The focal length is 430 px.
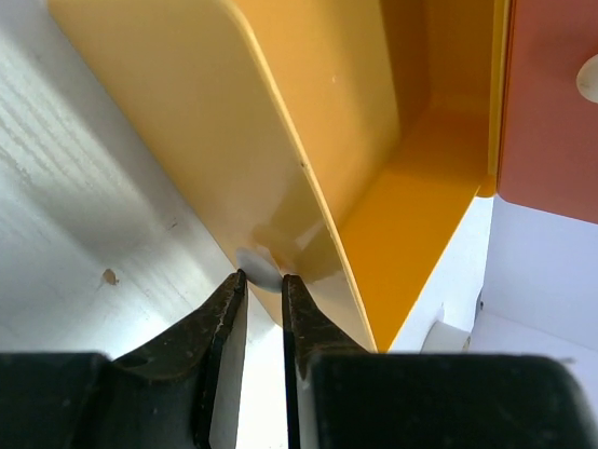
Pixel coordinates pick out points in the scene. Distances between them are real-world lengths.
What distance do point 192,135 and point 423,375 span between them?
0.293 ft

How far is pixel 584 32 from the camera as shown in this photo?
0.503ft

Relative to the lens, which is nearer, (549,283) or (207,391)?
(207,391)

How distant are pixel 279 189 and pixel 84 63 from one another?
6.5 centimetres

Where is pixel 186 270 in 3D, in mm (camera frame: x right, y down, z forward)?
(-44, 18, 165)

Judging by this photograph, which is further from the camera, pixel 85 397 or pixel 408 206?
pixel 408 206

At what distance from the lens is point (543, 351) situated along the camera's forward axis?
93.7 centimetres

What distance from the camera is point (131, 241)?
0.460 ft

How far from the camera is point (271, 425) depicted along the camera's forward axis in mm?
261

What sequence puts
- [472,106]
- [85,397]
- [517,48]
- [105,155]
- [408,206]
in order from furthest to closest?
[472,106]
[408,206]
[517,48]
[105,155]
[85,397]

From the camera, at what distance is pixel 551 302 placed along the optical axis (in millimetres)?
873

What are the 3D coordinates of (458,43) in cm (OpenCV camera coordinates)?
(9.3, -10.6, 25.5)

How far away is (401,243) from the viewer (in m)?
0.244

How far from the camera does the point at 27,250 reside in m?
0.112

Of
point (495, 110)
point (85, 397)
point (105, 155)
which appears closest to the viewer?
point (85, 397)

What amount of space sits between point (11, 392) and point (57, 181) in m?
0.099

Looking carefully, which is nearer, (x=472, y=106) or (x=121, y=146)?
(x=121, y=146)

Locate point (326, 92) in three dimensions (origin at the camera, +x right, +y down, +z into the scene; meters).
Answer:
(0.013, -0.064, 0.208)

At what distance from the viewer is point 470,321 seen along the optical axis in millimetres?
849

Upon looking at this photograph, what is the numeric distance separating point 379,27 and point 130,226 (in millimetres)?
165

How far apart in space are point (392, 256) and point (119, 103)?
168 millimetres

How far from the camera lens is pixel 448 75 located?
10.81 inches

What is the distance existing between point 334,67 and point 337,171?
5.6cm
